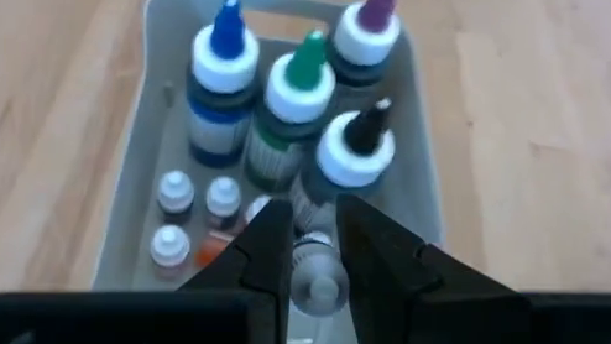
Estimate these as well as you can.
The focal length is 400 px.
(1) If I stand where the camera is, which way do I move my hand to go from the white cap at <170, 245> to the small bottle at <288, 121>, left or right?
Solution: right
(2) Which side of the photo is the white cap at <170, 245> not on, left or right?
Solution: right
(3) Using the usual image convention with the origin at the top-left corner, which has a smaller row index: the small bottle at <288, 121> or the white cap at <170, 245>?
Solution: the small bottle
